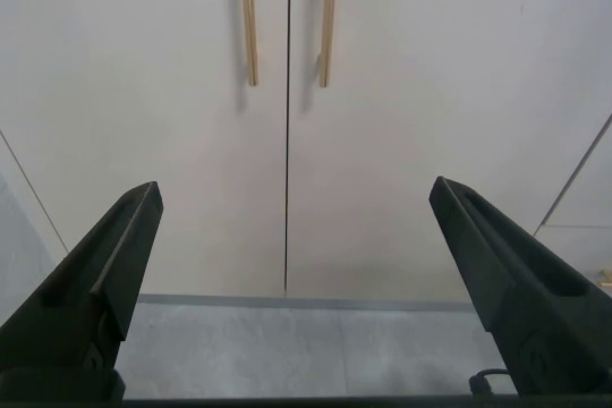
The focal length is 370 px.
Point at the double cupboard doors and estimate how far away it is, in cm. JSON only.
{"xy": [385, 170], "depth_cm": 53.4}
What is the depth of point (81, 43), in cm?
42.8
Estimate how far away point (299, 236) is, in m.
0.63
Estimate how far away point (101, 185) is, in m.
0.57
